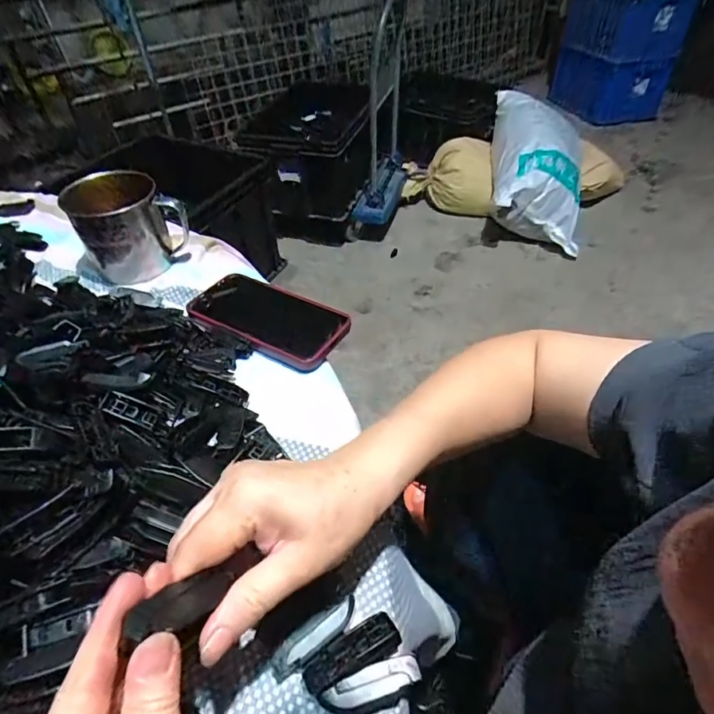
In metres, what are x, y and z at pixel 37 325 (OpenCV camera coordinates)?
(-0.284, -0.028, 0.409)

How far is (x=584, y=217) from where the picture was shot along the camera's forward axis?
2.014 meters

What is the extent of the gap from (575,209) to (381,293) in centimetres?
89.4

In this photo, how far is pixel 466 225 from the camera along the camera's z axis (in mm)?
2182

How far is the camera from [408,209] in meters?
2.208

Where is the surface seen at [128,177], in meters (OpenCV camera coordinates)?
(-0.250, -0.197, 0.505)

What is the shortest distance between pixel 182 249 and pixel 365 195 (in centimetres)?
158.0

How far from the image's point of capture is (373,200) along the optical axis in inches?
78.23

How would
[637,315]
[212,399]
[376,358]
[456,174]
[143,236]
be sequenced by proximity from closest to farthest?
1. [212,399]
2. [143,236]
3. [376,358]
4. [637,315]
5. [456,174]

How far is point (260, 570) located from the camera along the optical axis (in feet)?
0.695

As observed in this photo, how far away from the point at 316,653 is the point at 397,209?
2134 mm

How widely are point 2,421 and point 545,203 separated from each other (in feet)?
6.441

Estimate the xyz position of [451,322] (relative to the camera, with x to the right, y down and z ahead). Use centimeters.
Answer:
(33.9, -12.4, 165.5)

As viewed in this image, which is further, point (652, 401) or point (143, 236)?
point (143, 236)

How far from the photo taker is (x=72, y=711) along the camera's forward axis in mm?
163

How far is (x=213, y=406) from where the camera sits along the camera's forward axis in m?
0.371

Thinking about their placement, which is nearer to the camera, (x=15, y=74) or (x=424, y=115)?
(x=15, y=74)

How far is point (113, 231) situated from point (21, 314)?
122mm

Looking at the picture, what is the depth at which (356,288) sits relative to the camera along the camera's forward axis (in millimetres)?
2041

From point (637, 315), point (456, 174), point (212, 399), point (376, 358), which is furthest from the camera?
point (456, 174)

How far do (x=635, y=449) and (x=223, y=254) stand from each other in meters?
0.468

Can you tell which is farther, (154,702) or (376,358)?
(376,358)

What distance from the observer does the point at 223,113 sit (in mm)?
2569
